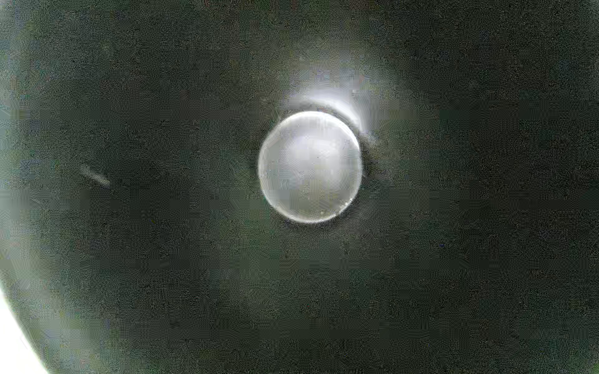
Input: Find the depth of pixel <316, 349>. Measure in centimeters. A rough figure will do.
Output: 7
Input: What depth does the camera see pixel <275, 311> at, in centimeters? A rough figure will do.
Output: 10
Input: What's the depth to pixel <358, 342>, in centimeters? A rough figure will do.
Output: 6
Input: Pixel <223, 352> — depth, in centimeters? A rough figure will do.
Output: 6
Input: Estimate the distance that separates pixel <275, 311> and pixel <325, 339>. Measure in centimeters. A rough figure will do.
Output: 4
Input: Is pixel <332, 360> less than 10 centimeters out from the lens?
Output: yes
